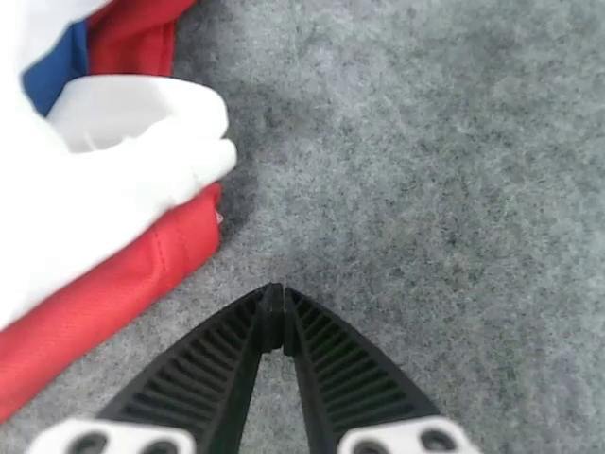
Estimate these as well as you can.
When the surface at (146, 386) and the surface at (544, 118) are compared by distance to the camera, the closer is the surface at (146, 386).
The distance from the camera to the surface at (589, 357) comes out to 134 mm.
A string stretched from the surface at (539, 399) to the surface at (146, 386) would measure 117 mm.
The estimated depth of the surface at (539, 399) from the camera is 133 mm.
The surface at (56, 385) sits 137 mm from the camera.
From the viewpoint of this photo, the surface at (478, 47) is 146 mm away.
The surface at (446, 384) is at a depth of 134 mm.
